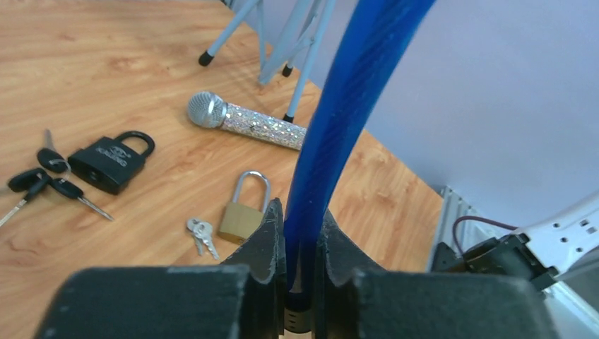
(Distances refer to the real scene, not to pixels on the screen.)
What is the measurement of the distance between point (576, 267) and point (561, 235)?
38.6 centimetres

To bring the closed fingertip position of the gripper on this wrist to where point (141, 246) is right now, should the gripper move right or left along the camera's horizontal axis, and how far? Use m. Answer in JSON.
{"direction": "left", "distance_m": 0.161}

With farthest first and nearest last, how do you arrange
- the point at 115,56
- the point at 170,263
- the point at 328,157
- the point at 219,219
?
the point at 115,56 > the point at 219,219 > the point at 170,263 > the point at 328,157

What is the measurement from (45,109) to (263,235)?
1.242ft

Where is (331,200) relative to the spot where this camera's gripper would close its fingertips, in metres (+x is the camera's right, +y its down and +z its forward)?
(0.044, 0.028, 0.339)

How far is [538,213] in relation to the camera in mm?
660

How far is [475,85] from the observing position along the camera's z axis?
0.609 metres

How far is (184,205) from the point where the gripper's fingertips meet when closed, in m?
0.248

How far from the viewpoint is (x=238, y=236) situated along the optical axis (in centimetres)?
34.8

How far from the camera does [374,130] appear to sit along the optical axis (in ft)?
2.460

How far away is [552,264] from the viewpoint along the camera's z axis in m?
0.367

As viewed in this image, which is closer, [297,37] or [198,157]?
[198,157]

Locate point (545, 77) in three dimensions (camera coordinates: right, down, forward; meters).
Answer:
(0.440, -0.174, 0.552)

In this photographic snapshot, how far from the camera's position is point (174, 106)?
0.441 m

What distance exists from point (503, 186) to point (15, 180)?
0.804m

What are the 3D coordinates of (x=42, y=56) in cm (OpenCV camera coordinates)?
(-33.1, -14.7, 38.1)

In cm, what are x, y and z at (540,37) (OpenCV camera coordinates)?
(41.5, -23.7, 53.2)

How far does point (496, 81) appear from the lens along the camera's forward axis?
0.590 meters

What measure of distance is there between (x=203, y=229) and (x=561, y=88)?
0.652 meters

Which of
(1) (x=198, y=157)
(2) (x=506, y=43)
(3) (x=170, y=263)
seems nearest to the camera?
(3) (x=170, y=263)

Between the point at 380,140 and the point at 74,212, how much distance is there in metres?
0.628

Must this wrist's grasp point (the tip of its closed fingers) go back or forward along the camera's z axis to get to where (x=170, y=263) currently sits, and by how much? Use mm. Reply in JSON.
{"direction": "forward", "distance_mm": 158}

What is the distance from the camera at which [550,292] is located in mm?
657

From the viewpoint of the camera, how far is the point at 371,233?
0.488 metres

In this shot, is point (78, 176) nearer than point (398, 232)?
Yes

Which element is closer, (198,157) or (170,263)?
(170,263)

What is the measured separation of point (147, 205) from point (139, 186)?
25mm
